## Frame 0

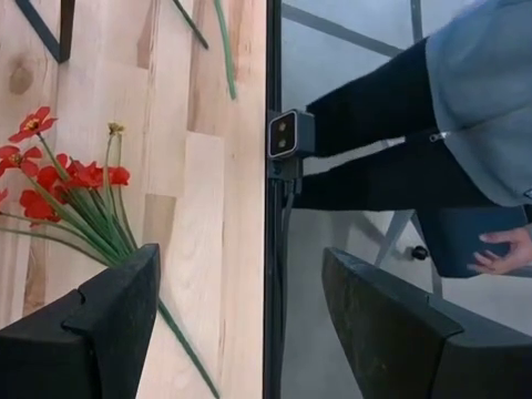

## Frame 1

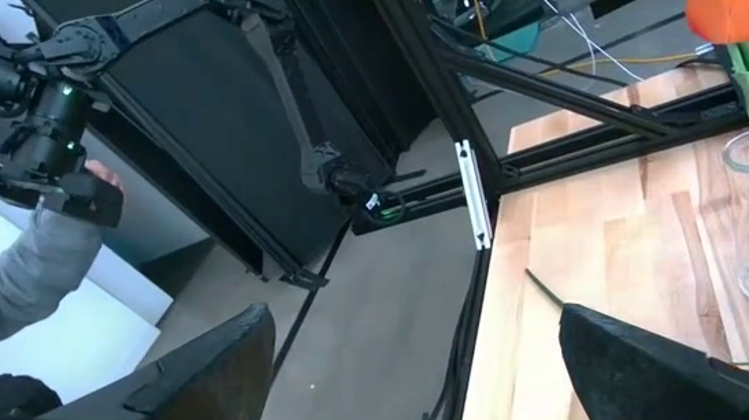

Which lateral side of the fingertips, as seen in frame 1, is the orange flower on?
right

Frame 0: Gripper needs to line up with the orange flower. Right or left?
left

